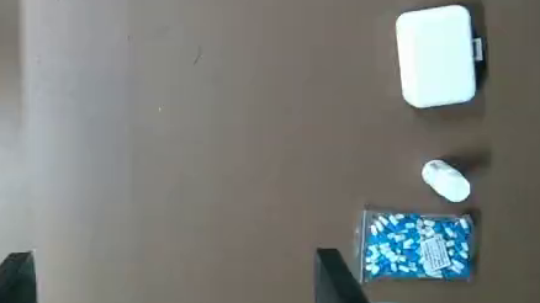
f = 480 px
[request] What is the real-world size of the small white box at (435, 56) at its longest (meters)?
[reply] 0.105
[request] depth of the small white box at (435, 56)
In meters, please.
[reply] 0.517
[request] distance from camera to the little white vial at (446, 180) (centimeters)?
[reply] 52.6
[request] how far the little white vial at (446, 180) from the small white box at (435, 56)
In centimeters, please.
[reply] 13.9
